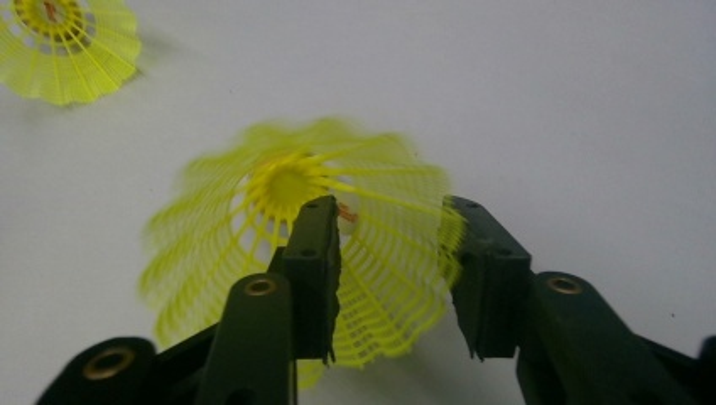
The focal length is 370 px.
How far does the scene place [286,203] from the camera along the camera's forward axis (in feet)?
0.43

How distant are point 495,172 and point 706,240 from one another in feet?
0.24

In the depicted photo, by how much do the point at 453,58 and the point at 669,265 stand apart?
0.12 m

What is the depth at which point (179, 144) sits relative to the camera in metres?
0.16

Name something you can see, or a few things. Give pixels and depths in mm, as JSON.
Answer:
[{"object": "skirt", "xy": [389, 287], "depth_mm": 104}]

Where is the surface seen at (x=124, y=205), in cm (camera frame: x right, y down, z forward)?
(-9.4, 0.1, 14.8)

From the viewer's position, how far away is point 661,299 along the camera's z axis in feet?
0.39

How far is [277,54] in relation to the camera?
19.1 cm

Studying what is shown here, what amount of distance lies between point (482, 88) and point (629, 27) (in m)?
0.09

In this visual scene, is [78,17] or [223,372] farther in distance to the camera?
[78,17]

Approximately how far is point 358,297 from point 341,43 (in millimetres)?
143

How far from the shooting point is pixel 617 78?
169 mm

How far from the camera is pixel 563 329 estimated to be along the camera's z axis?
0.186 feet

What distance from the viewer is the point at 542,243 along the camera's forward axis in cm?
13.0

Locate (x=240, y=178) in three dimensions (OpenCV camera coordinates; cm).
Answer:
(-4.5, -0.9, 14.1)

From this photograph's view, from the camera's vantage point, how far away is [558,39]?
185 millimetres

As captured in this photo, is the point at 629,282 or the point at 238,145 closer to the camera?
the point at 629,282

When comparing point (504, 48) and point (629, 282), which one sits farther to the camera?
point (504, 48)
